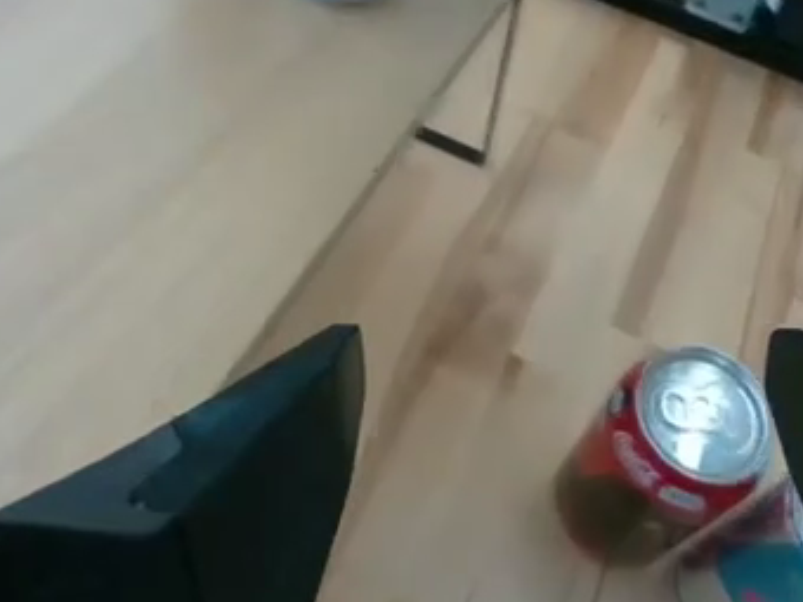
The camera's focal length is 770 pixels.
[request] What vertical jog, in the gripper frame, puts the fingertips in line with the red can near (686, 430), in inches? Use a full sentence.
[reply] For the arm to point straight at the red can near (686, 430), its up/down shift in the gripper's own frame is 4.4 in down.
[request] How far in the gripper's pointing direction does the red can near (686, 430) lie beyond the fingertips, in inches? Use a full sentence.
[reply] Ignoring sideways offset, the red can near (686, 430) is ahead of the fingertips along the approach axis by 5.6 in.
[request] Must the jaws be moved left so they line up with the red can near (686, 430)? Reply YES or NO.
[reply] NO
